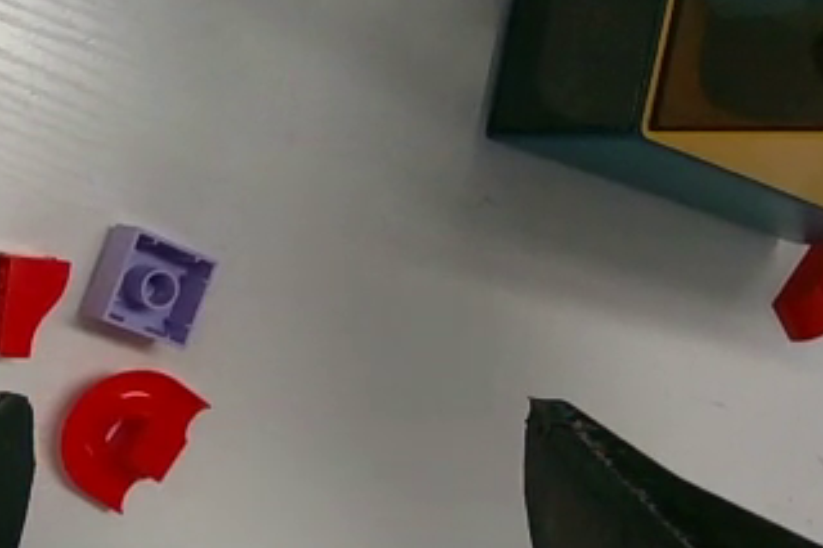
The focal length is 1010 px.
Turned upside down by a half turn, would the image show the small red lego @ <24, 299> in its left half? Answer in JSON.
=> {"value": "no"}
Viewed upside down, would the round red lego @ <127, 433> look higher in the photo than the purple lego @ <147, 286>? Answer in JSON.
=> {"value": "yes"}
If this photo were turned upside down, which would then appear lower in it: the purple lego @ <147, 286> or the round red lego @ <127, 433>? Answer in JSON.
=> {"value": "the purple lego"}
